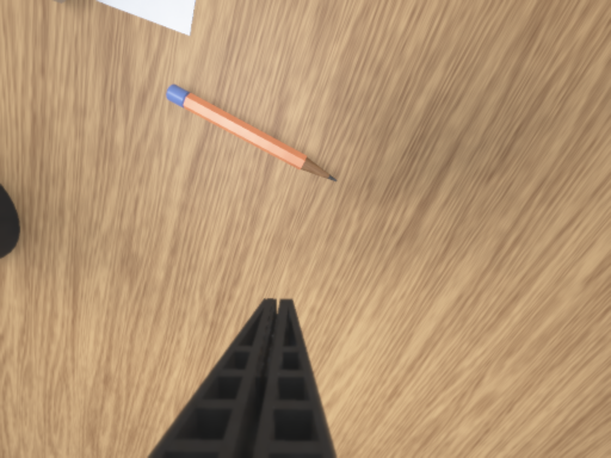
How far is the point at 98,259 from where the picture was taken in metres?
0.247

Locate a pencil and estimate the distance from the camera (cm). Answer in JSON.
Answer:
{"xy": [244, 130], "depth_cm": 19.2}

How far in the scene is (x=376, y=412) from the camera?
29.1 centimetres

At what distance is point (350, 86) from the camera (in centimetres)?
18.7

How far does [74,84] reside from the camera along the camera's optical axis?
197mm

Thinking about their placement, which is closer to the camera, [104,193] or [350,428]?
[104,193]

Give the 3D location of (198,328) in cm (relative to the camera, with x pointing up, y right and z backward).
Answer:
(-8.4, -9.0, -26.7)

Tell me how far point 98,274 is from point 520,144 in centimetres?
31.5

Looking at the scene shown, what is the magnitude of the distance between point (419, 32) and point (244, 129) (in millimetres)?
112

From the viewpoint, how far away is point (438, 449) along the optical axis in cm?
30.5

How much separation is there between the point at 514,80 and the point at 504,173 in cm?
5.4

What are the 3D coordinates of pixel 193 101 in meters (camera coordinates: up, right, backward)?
(0.075, -0.066, -0.187)

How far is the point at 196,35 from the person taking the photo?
18.2cm

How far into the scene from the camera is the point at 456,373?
0.874 feet

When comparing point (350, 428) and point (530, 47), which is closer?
point (530, 47)

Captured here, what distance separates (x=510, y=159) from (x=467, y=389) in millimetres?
197

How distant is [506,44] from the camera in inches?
6.81
